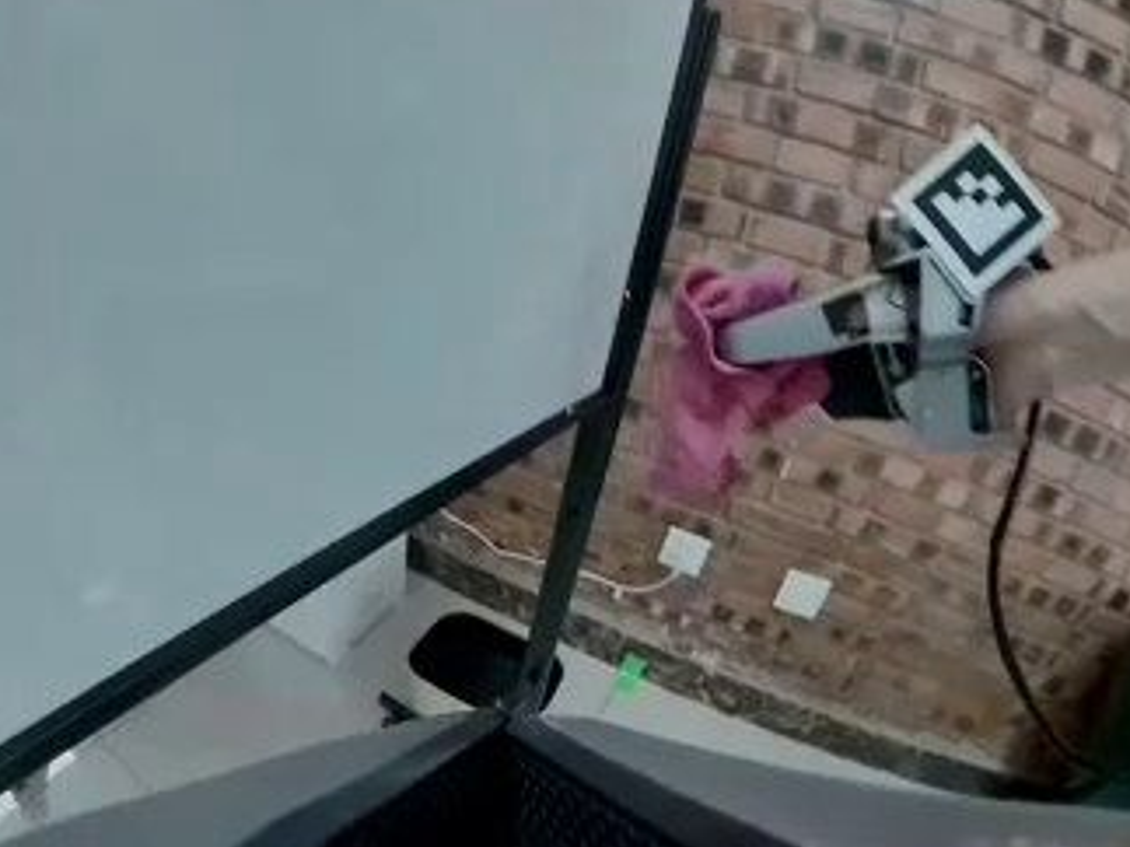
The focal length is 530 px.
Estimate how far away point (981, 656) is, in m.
0.917
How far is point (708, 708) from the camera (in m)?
1.202
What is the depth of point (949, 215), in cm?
21.8
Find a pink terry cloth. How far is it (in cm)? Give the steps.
Location: (708, 400)
Edge pixels: (665, 378), (822, 391)
Span in the image = √((822 - 665)² + (391 - 378)²) = 158 px
Actual span ≈ 9.9 cm
Distance = focal length × actual span / span in the image = 530 × 9.9 / 158 = 33.2 cm
